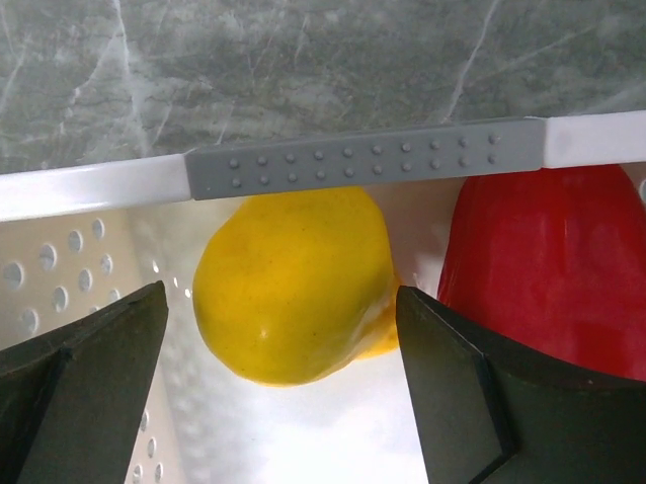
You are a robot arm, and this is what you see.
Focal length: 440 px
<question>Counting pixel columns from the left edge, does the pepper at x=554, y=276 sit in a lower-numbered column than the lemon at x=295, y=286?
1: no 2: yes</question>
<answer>1</answer>
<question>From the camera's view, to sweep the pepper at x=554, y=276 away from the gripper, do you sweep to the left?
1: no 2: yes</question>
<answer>1</answer>
